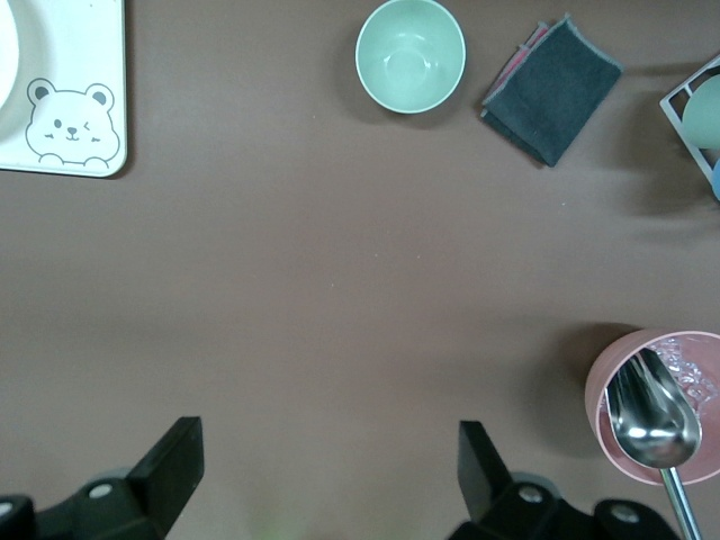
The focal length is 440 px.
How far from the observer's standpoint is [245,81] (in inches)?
20.83

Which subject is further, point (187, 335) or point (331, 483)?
point (331, 483)

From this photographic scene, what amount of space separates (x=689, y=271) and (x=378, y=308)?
1.360 ft

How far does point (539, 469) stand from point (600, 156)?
17.33 inches

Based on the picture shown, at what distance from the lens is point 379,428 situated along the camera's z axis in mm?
612

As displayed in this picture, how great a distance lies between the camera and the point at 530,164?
547mm

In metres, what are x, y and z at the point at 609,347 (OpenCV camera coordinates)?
(0.315, 0.096, 0.553)

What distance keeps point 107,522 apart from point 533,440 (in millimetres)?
629

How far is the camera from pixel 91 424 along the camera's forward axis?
61.2 cm

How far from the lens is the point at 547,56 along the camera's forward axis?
1.667 ft

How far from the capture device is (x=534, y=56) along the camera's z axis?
19.92 inches

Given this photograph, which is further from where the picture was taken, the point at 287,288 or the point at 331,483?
the point at 331,483

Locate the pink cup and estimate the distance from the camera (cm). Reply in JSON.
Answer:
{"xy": [596, 394], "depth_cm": 51.7}

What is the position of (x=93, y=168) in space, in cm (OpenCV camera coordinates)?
(-34.0, -13.1, 54.5)

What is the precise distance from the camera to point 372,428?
0.612 meters

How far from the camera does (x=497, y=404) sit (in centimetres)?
60.6

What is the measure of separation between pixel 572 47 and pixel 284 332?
0.501 meters
